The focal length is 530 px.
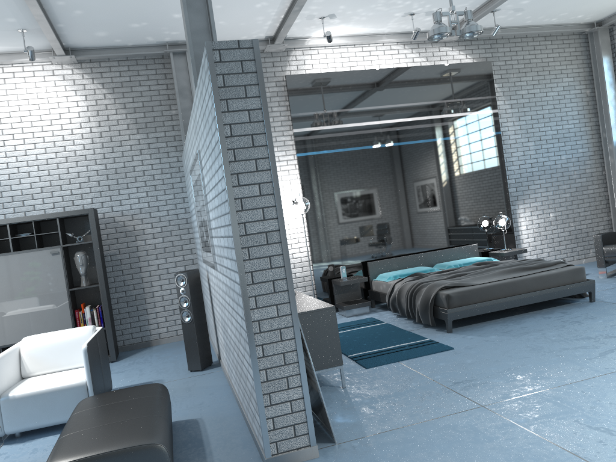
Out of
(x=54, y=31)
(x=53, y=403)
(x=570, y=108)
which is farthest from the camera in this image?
(x=570, y=108)

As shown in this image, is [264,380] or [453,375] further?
[453,375]

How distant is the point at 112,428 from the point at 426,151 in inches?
249

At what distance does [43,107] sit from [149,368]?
3.68 metres

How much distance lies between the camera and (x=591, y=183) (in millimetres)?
9167

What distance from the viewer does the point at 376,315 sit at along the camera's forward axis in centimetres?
717

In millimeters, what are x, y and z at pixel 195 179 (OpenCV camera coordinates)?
(-1114, -508, 5270)

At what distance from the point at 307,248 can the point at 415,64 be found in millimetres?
3475

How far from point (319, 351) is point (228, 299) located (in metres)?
0.91

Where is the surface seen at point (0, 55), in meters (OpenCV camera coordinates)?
(-3.83, -2.19, 6.64)

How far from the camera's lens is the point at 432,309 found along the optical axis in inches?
232

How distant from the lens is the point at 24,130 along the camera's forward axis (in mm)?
6890

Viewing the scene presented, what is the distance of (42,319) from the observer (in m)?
6.38

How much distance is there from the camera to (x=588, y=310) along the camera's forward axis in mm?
5813

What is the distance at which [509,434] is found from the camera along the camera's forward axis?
313cm

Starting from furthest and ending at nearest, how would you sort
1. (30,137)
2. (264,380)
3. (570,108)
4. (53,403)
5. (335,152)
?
(570,108)
(335,152)
(30,137)
(53,403)
(264,380)

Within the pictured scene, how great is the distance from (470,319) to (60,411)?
14.2ft

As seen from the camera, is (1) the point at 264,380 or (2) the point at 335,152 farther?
(2) the point at 335,152

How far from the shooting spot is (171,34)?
684cm

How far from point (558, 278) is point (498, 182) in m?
2.81

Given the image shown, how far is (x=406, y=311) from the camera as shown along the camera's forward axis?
6383 millimetres

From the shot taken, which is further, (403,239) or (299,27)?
(403,239)

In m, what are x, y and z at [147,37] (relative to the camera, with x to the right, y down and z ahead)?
(-2.06, -2.47, 6.82)
